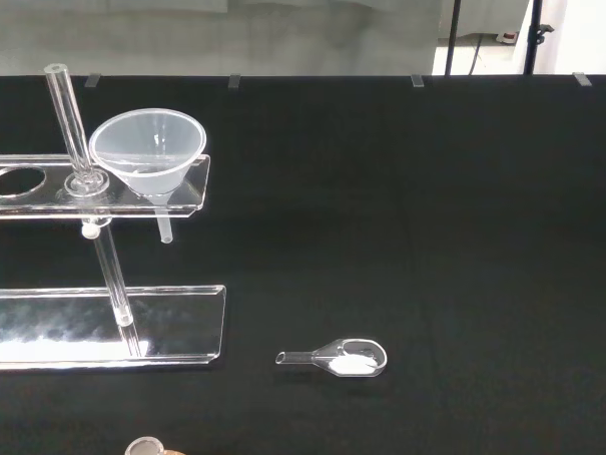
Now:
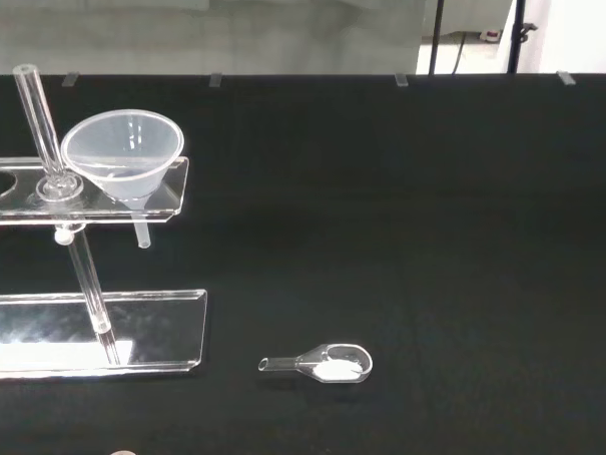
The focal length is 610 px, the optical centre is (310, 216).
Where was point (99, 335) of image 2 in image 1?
[122, 328]
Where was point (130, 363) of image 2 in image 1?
[151, 355]
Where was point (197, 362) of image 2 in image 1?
[216, 355]
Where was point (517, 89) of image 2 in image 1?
[533, 91]
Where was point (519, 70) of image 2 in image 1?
[535, 71]
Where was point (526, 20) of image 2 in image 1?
[542, 22]
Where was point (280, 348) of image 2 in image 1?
[297, 343]
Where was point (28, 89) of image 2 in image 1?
[58, 88]
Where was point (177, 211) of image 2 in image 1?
[200, 207]
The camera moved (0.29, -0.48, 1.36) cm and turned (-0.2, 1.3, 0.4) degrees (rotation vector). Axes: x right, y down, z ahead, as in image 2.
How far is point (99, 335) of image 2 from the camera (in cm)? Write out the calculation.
In image 1: (122, 328)
Lens distortion: small
Corrected for the turn = (122, 328) rotated by (0.2, -1.3, -0.4) degrees = (108, 328)
Disparity in x = 108 - 99 = 9 px, too small to triangulate
Estimated depth ≈ 60.8 cm
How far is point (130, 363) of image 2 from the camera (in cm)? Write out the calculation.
In image 1: (151, 355)
Lens distortion: small
Corrected for the turn = (151, 355) rotated by (0.2, -1.3, -0.4) degrees = (137, 355)
Disparity in y = 355 - 363 = -8 px, too small to triangulate
Estimated depth ≈ 58.8 cm
